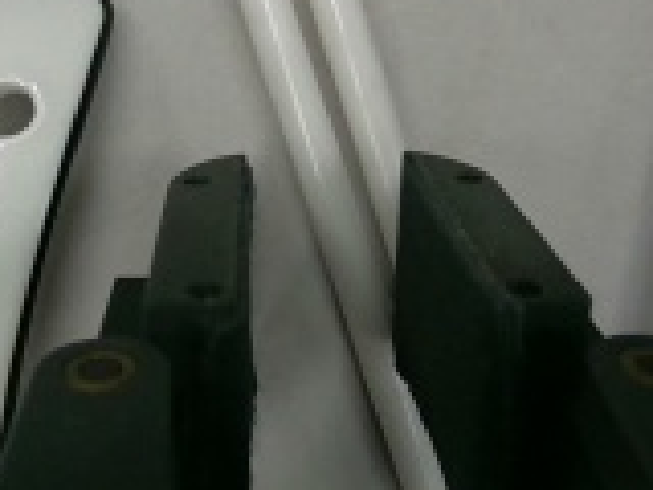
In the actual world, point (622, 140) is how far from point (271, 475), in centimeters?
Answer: About 6.5 cm
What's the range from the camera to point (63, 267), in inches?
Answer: About 4.4 in
